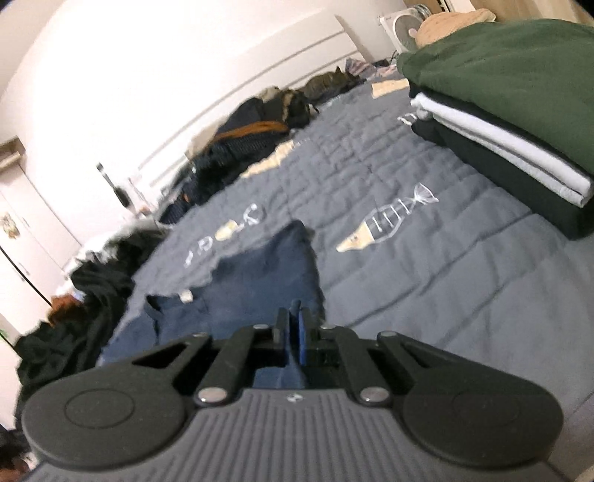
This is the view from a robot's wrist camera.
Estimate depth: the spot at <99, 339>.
20.1 in

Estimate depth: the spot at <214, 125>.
56.5 in

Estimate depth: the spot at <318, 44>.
55.1 in

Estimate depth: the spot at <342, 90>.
42.6 in

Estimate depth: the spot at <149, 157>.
68.3 in

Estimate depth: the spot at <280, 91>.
54.4 in

